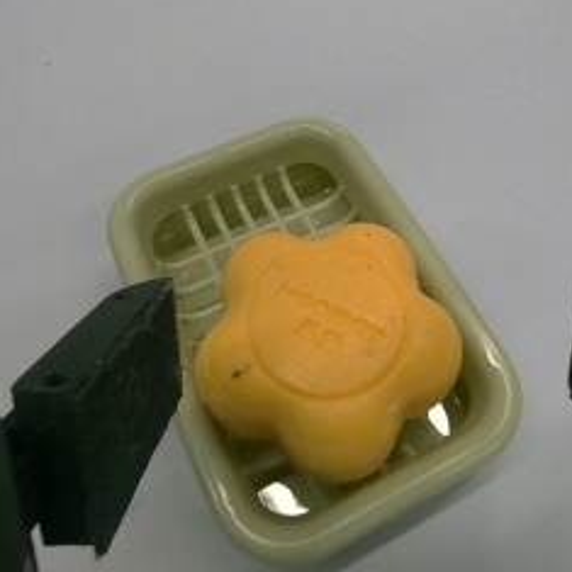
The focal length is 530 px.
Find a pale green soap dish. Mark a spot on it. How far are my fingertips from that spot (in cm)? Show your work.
Where the fingertips would meet: at (364, 315), depth ~ 11.4 cm
Pale green soap dish: at (290, 178), depth ~ 18.5 cm
Forward = object depth - fingertip depth = 18.5 - 11.4 = 7.1 cm
Right of the fingertips ~ -1.9 cm
Down from the fingertips ~ -4.3 cm
Total distance = sqrt(forward**2 + right**2 + down**2) = sqrt(7.1**2 + (-1.9)**2 + (-4.3)**2) = 8.5 cm
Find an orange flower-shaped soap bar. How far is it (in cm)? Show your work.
Location: (332, 354)
Edge pixels: (237, 434), (408, 251)
Span in pixels = sqrt((408 - 237)**2 + (434 - 251)**2) = 250 px
Actual span ~ 6.0 cm
Depth = focal length * actual span / span in pixels = 530 * 6.0 / 250 = 12.7 cm
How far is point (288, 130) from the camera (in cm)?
17.4
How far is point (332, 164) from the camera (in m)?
0.18
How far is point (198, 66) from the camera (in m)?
0.23
